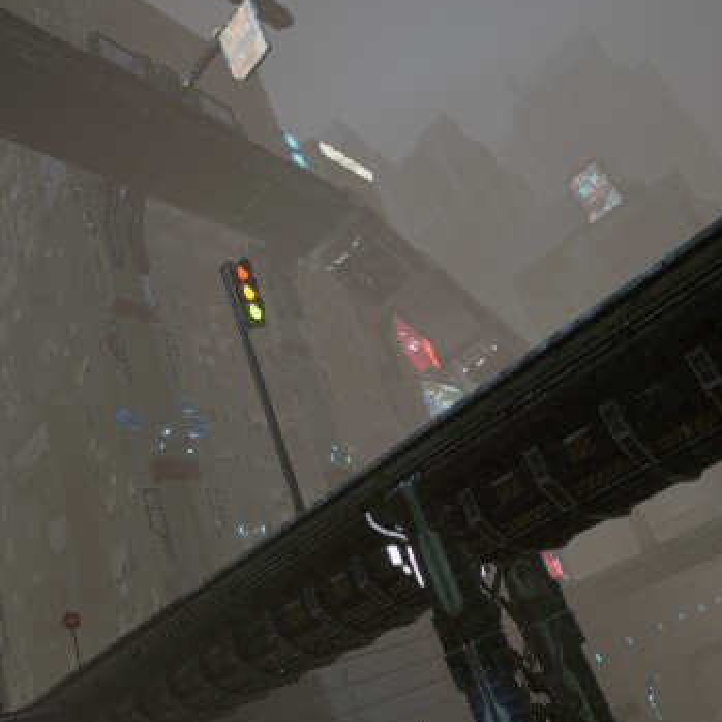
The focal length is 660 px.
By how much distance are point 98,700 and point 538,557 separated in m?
11.7

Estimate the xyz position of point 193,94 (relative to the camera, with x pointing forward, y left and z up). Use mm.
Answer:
(38414, 8635, 13928)

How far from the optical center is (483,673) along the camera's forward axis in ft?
32.6

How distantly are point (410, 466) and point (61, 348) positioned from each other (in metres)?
41.3

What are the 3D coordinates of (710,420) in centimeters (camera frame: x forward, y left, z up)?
(832, -466, -80)

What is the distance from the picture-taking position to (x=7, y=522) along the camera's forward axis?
149 ft

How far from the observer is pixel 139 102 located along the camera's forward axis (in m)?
34.9

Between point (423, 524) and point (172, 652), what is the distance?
7.17 metres

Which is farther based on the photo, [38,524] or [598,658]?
[38,524]

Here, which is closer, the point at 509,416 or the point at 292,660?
the point at 509,416

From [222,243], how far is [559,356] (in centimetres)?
4969

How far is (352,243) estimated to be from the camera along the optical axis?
153 feet

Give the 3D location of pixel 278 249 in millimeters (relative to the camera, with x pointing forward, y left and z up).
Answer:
(44420, 5040, 6905)

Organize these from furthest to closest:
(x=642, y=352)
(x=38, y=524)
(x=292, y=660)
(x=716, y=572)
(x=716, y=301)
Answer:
1. (x=716, y=572)
2. (x=38, y=524)
3. (x=292, y=660)
4. (x=642, y=352)
5. (x=716, y=301)

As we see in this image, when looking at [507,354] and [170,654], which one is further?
[507,354]

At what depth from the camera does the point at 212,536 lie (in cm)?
2954

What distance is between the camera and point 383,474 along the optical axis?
11176mm

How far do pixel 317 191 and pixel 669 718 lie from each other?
135ft

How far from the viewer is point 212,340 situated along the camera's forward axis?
159ft

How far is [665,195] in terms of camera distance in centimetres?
6961

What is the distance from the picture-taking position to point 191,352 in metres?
45.2

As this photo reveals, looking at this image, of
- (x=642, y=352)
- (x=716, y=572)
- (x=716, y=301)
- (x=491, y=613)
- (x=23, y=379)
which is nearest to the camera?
(x=716, y=301)

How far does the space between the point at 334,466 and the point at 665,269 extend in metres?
31.3
